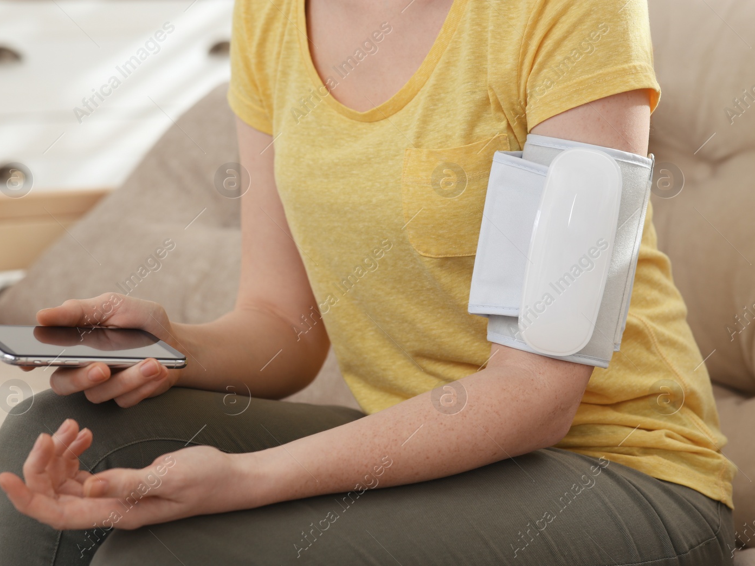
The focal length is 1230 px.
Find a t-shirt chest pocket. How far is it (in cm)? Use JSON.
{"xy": [447, 196], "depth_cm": 82.0}
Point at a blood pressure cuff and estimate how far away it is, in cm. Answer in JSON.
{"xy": [561, 247], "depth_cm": 73.9}
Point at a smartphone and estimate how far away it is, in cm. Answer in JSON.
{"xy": [74, 346], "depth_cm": 79.5}
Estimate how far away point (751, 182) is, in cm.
101.7
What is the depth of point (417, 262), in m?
0.846
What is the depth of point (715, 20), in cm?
105.0
